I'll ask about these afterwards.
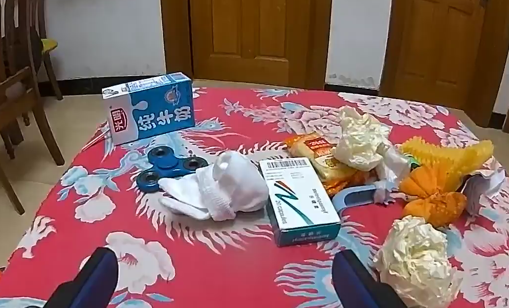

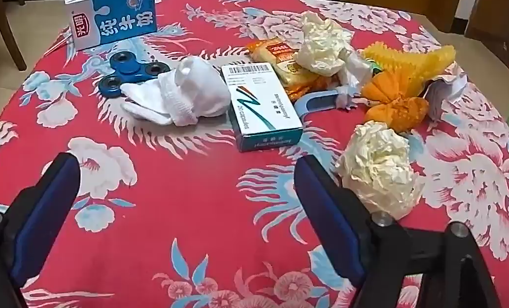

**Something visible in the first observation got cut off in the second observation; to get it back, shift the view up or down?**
up

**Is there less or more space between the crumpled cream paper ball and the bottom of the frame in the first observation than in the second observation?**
less

